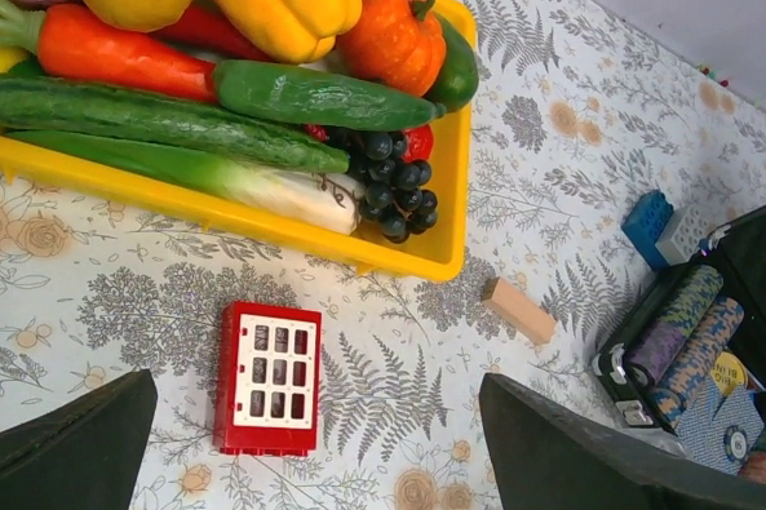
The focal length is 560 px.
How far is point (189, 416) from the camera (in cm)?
37.6
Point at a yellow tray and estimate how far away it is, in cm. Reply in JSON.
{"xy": [428, 257], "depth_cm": 42.9}
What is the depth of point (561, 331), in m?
0.536
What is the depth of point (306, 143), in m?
0.345
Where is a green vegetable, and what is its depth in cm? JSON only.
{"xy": [291, 94], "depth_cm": 31.3}
